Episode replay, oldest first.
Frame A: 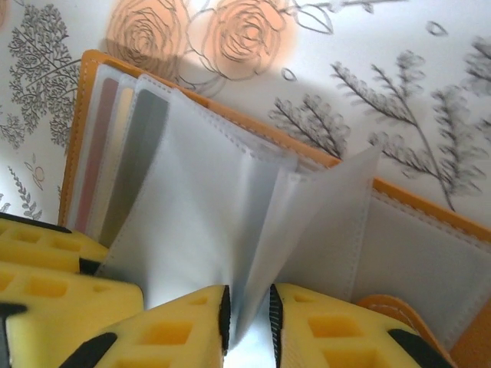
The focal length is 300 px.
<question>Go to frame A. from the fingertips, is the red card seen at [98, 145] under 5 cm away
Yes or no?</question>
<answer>no</answer>
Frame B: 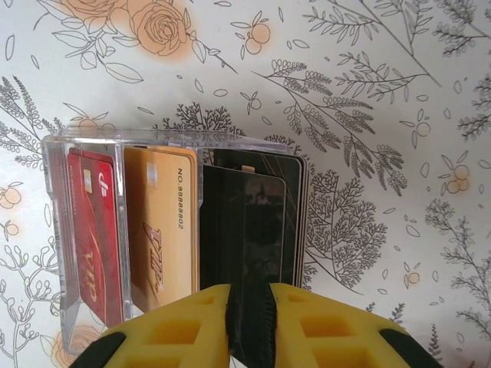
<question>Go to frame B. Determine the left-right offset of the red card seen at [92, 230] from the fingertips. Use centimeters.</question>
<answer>7.7 cm left.</answer>
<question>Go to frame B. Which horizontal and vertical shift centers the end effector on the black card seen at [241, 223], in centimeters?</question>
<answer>0.3 cm left and 0.9 cm up to line up with the black card seen at [241, 223].</answer>
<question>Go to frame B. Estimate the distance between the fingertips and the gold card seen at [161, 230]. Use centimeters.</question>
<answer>It's 5.6 cm.</answer>
